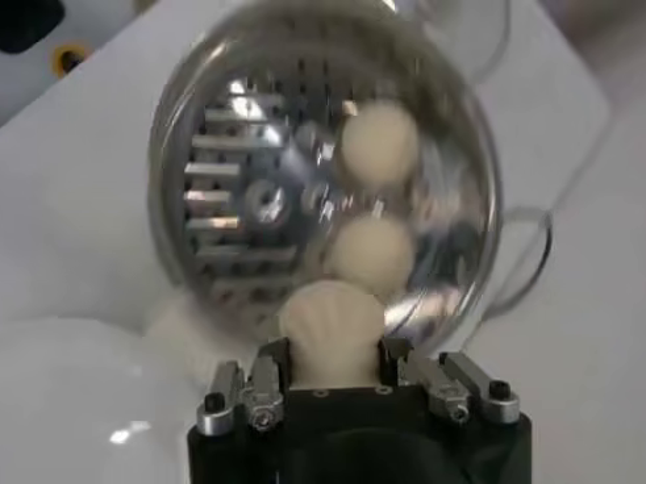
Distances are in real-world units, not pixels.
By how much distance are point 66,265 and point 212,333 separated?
9.42 inches

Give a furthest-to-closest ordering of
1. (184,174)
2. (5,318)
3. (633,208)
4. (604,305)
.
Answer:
(633,208)
(604,305)
(5,318)
(184,174)

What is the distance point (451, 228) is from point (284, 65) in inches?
8.52

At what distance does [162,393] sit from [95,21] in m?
0.84

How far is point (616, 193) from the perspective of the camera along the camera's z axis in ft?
2.12

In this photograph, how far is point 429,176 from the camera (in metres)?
0.45

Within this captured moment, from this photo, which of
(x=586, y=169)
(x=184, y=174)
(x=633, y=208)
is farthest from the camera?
(x=586, y=169)

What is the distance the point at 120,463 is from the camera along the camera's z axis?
45.6cm

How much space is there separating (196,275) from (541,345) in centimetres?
44.0

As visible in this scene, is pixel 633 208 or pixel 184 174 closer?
pixel 184 174

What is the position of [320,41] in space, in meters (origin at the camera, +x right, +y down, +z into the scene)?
(-0.003, -0.181, 0.393)

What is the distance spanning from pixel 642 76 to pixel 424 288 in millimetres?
753

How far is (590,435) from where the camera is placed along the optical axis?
1.551 ft

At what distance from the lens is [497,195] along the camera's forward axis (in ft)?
1.29

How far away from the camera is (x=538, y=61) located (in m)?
0.73

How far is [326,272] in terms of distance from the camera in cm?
40.3

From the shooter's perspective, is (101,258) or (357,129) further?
(101,258)

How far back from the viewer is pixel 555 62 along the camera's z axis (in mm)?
743

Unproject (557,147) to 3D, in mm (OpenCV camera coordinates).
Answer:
(395, -158, 738)

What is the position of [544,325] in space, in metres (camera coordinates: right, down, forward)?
(0.288, 0.109, 0.567)

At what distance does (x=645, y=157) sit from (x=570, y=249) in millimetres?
194

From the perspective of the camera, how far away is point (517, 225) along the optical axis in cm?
69.9

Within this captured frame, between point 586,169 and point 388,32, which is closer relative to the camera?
point 388,32
